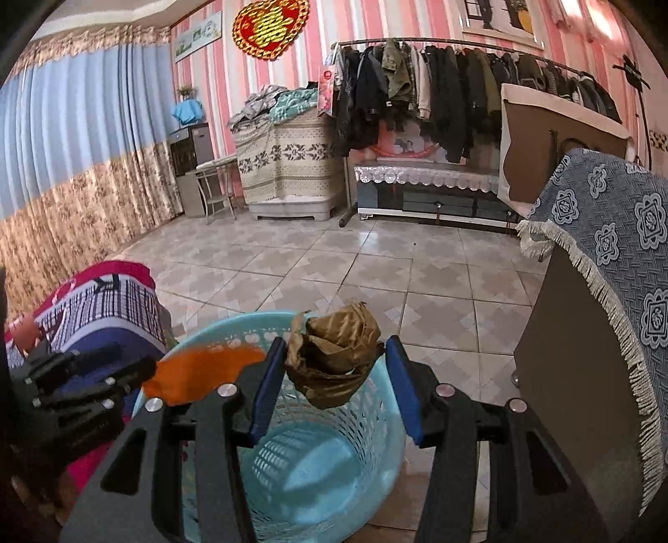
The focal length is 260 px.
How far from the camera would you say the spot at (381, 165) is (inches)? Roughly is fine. 66 inches
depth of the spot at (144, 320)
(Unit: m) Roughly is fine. 0.35 meters
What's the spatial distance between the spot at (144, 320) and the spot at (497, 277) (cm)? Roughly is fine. 138 centimeters
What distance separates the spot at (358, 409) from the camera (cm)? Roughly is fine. 27 centimeters
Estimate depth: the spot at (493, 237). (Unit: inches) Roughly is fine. 59 inches
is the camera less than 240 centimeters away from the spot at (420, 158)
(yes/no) yes
